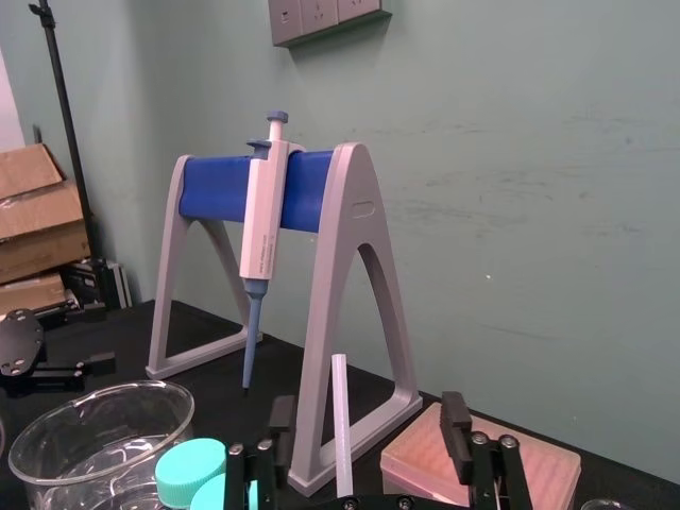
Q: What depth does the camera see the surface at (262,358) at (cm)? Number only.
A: 56.9
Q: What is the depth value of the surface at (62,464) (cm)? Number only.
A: 25.5
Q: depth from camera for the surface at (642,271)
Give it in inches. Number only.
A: 21.3
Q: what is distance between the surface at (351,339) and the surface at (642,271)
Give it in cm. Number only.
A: 54.0
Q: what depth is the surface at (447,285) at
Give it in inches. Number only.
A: 28.7
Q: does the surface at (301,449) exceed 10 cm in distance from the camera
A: Yep.
